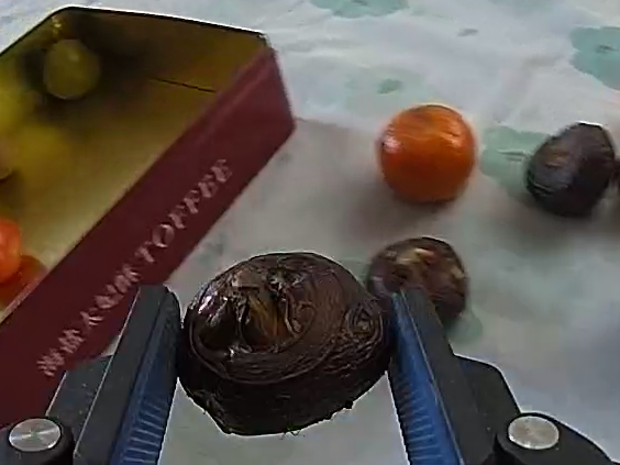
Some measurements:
Side to side, the width of the dark brown wrinkled fruit at column 283, row 340 is about three centimetres.
The distance from the camera to the dark brown wrinkled fruit at column 283, row 340 is eleven centimetres.
